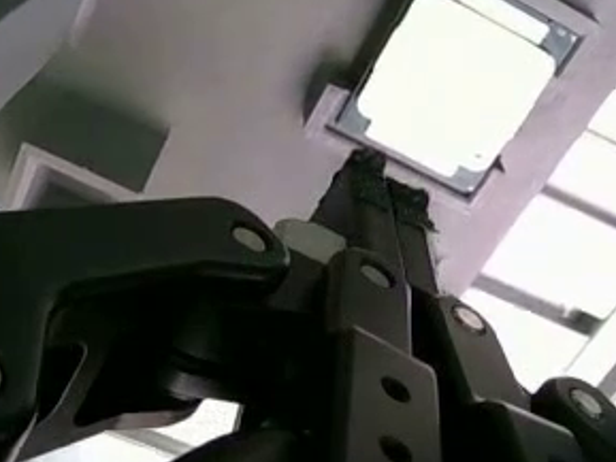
Of the two, pixel (363, 328) and pixel (60, 126), the one nearest the camera is pixel (363, 328).
Along the depth axis, pixel (284, 39) lies beyond pixel (416, 194) by 0.076 m.
The camera depth at pixel (18, 262) is 0.088 m.
The distance separating pixel (220, 47) and pixel (60, 126) is roughly 0.050 m.
The photo places pixel (572, 188) at a depth of 0.268 m.
In camera coordinates, pixel (220, 47) has a depth of 0.244 m.
